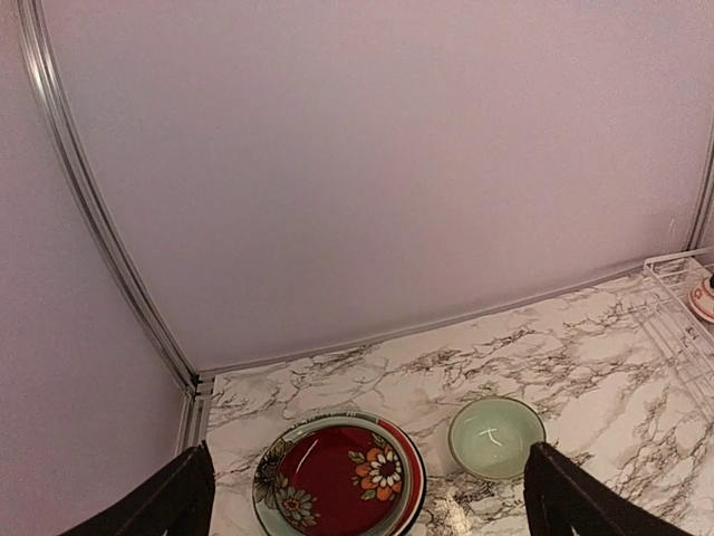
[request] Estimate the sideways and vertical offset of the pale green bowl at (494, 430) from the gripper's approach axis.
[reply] It's 16.8 cm to the right and 28.0 cm down.
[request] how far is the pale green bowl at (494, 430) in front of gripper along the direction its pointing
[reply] I'd say 25.7 cm.
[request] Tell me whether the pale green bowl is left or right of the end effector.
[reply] My answer: right.
